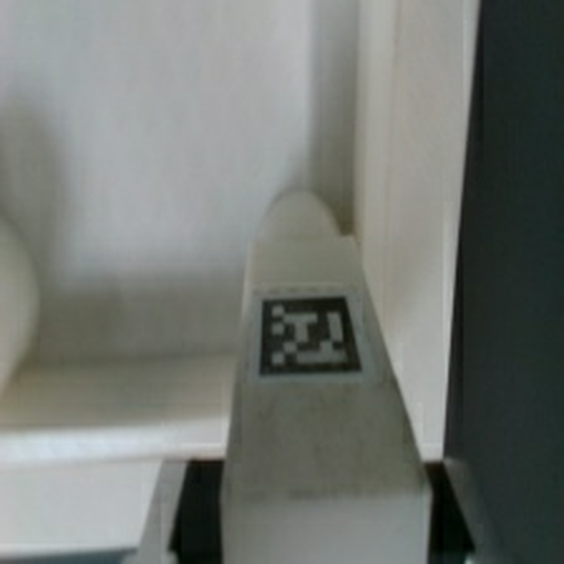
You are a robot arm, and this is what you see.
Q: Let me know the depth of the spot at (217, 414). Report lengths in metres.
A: 0.131 m
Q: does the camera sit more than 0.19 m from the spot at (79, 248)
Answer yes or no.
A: no
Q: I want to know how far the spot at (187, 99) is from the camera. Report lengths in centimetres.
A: 13.5 cm
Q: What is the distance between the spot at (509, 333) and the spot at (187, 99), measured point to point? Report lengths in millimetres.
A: 129 mm
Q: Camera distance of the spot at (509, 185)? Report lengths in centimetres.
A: 14.2 cm
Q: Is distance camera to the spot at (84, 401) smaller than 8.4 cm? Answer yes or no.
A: no
